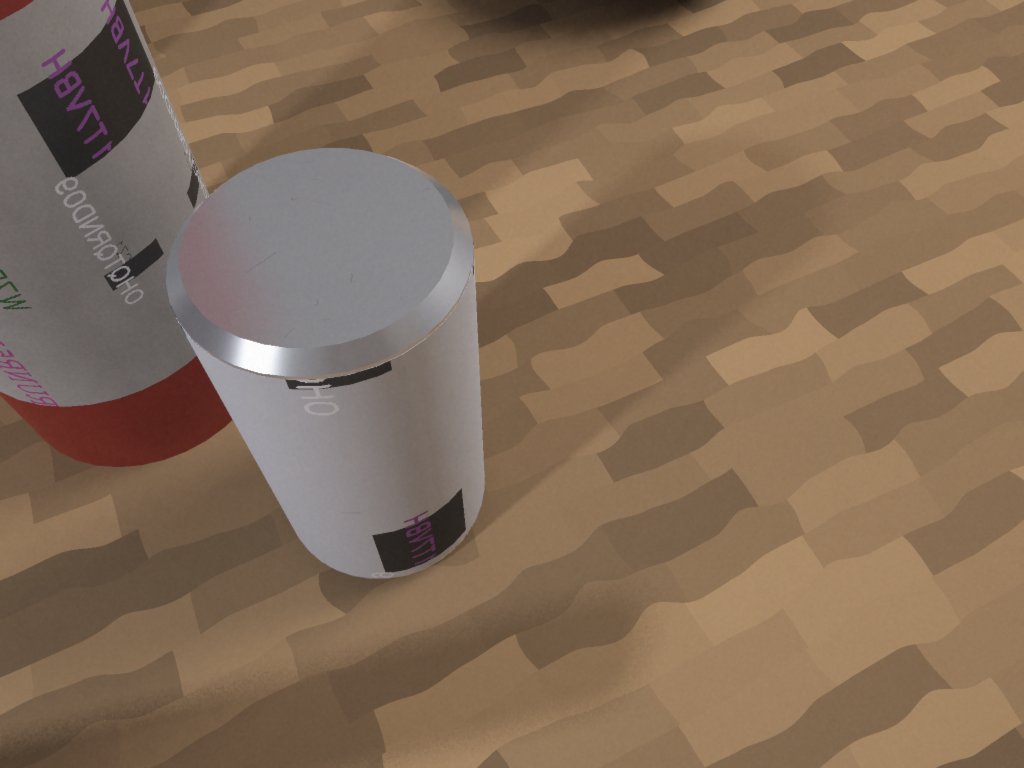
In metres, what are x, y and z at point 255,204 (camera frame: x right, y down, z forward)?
(-0.057, -0.040, 0.175)

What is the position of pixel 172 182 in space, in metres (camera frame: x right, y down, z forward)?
(-0.093, -0.055, 0.216)

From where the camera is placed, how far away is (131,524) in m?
0.263

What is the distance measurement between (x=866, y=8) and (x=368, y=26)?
0.889ft

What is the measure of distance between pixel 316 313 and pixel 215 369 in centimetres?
2.6

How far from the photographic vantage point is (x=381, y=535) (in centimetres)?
22.1

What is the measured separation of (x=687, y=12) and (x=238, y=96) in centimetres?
24.1

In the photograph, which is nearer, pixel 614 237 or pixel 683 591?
pixel 683 591

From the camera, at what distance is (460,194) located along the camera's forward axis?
0.351m

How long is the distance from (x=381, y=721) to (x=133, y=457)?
124 millimetres

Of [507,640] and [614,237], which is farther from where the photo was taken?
[614,237]

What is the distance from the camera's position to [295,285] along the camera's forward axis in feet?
0.531

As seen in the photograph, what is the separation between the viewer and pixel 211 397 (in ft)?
0.883

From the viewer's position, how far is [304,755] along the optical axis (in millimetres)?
225

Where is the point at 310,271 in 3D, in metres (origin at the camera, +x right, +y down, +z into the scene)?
(-0.042, -0.023, 0.164)

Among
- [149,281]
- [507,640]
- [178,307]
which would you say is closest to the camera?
[178,307]

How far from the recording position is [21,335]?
0.696 feet

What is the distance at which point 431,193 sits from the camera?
6.96 inches

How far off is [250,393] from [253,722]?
0.119 meters

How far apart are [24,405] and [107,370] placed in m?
0.037

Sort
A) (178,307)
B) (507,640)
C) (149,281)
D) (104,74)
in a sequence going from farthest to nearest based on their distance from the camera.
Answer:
(507,640) > (149,281) > (104,74) > (178,307)

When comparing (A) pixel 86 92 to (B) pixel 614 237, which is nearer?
(A) pixel 86 92

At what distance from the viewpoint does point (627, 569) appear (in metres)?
0.256
